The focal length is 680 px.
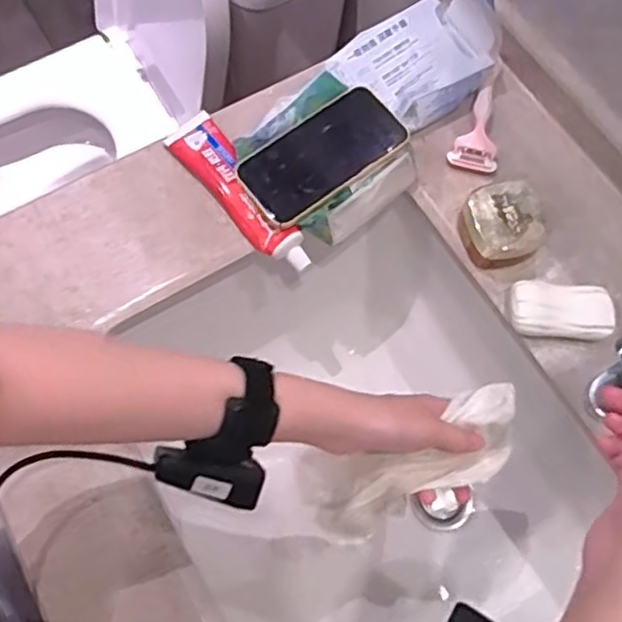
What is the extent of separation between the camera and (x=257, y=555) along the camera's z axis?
0.617 metres

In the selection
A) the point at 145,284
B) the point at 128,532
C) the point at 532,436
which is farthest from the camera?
the point at 532,436

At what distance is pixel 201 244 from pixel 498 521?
0.402 m

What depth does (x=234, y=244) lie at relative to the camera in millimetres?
585

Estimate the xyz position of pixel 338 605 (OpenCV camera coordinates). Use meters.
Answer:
(0.024, 0.262, 0.633)

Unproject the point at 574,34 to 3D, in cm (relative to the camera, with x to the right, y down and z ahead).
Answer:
(23.9, -25.2, 61.0)

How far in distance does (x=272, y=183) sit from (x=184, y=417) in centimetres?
26.2

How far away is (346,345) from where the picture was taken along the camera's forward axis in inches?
28.64

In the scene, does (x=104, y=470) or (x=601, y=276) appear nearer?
(x=104, y=470)

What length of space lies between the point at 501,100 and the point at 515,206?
0.474ft

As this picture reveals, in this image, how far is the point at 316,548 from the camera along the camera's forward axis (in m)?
0.656

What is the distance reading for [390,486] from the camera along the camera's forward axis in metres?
0.513

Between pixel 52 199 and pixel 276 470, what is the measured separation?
0.327m

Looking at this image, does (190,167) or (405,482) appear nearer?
(405,482)

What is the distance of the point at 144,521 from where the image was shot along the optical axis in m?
0.502

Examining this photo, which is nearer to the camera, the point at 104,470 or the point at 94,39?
the point at 104,470

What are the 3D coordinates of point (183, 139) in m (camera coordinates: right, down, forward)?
(-0.114, -0.154, 0.598)

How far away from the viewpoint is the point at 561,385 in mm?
567

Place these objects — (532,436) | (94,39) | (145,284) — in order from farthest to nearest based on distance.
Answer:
(94,39)
(532,436)
(145,284)

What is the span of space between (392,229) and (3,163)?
2.932 feet

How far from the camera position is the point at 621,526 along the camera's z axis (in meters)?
0.357

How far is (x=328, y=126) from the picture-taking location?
60.4 cm
